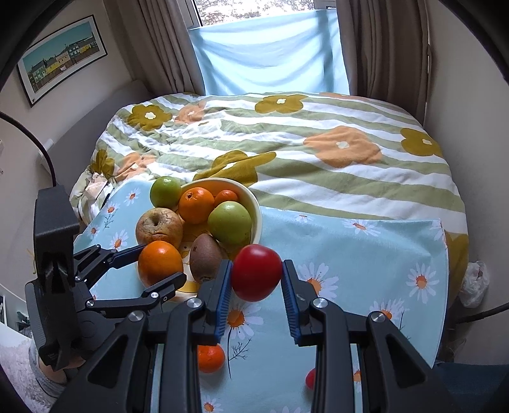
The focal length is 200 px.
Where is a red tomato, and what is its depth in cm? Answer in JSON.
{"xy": [257, 274], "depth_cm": 10.9}
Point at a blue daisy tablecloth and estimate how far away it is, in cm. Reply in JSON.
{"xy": [366, 254], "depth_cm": 22.0}
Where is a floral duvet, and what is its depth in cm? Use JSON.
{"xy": [286, 149], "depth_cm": 67.2}
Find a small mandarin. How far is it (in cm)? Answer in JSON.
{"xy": [211, 357], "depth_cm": 15.9}
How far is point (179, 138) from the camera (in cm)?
93.4
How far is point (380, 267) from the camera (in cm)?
20.5
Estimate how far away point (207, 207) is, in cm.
27.8
